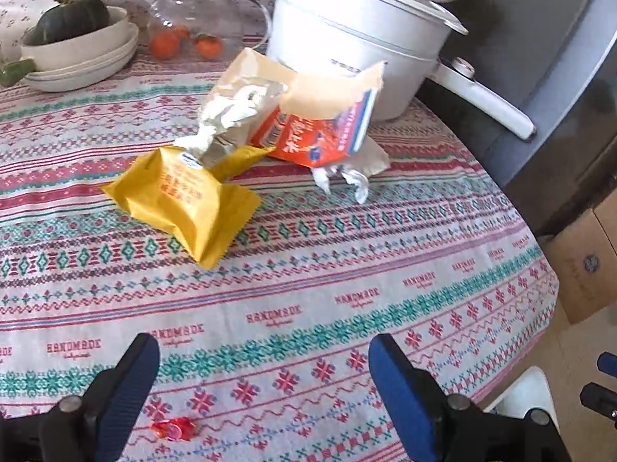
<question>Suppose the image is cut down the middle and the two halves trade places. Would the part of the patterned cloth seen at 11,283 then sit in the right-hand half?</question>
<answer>yes</answer>
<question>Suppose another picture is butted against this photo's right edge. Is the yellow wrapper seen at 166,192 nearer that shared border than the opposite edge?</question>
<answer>no</answer>
